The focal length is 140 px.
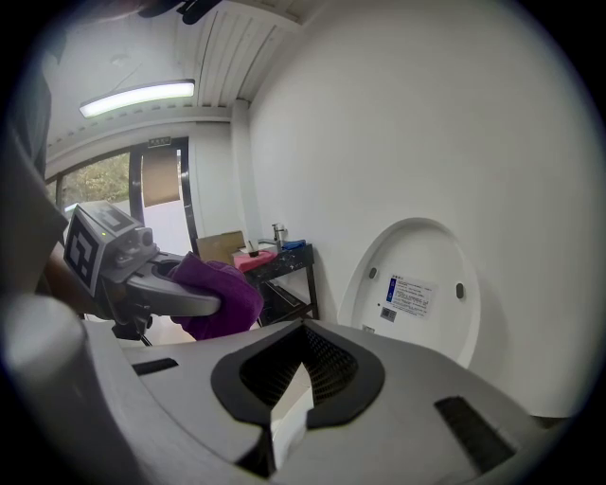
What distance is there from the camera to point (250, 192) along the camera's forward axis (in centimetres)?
172.4

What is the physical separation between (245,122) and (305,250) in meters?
2.02

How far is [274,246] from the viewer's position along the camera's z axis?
1.13 meters

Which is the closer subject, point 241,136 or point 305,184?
point 305,184

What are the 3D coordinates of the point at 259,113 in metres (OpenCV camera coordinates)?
(-0.528, -1.539, 1.292)

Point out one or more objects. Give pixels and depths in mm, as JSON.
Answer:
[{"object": "lid", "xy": [417, 285], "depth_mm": 351}, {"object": "cloth", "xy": [221, 302], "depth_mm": 143}]

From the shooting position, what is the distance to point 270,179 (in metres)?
1.38

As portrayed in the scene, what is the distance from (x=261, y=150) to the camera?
1.41m

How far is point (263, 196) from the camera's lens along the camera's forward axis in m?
1.58

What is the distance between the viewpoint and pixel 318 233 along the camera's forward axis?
0.97m

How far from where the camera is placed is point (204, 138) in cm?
156.0

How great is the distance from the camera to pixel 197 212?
1.65 meters

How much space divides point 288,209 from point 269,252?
0.48 meters

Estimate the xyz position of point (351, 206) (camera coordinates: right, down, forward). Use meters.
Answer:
(0.244, -0.200, 0.714)

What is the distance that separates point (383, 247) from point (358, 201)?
0.34 meters

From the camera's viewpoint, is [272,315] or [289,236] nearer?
[272,315]

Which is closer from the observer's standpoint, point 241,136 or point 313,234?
point 313,234

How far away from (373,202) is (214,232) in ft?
6.47
